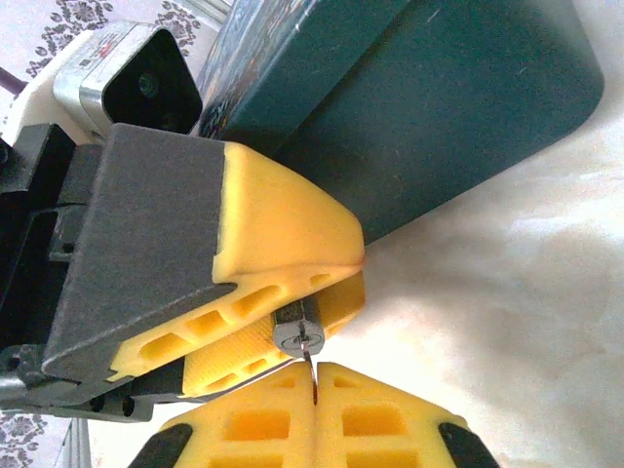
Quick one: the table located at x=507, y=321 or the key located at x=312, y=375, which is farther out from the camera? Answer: the table
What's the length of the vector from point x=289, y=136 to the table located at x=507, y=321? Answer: 82 mm
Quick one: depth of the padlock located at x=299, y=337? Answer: 101 mm
